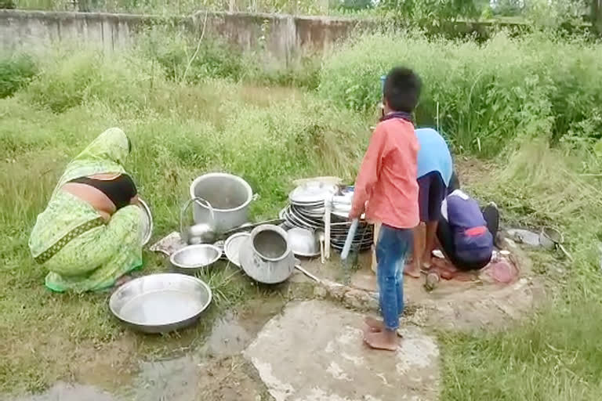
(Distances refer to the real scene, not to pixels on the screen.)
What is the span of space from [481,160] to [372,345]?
3443mm

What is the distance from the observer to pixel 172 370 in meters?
3.32

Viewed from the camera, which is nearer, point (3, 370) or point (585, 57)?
point (3, 370)

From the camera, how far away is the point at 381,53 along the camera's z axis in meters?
7.10

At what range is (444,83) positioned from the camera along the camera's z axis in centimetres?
651

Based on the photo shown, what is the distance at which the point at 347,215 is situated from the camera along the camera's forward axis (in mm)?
4387

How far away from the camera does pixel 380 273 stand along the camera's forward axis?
3.33m

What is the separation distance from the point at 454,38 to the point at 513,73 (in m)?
2.98

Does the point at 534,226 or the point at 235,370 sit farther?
the point at 534,226

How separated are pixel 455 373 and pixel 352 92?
423 cm

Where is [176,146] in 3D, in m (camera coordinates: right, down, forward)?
(-1.21, -0.52, 5.76)

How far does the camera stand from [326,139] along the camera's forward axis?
5.90 m

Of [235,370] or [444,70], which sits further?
[444,70]

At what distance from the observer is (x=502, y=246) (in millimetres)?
4652

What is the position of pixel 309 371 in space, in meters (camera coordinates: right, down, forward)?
(0.05, 0.95, 3.28)

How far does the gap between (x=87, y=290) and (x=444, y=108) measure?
168 inches

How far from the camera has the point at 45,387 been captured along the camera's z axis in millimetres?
3143

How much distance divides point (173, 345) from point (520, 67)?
4.83 m

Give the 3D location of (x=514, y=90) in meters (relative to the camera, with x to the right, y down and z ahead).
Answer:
(2.21, -1.14, 6.13)

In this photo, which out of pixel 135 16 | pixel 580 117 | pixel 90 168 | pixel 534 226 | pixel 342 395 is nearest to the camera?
pixel 342 395

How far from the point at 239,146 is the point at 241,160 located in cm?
24

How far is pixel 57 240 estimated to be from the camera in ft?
12.2

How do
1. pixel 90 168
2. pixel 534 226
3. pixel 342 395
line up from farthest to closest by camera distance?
pixel 534 226
pixel 90 168
pixel 342 395
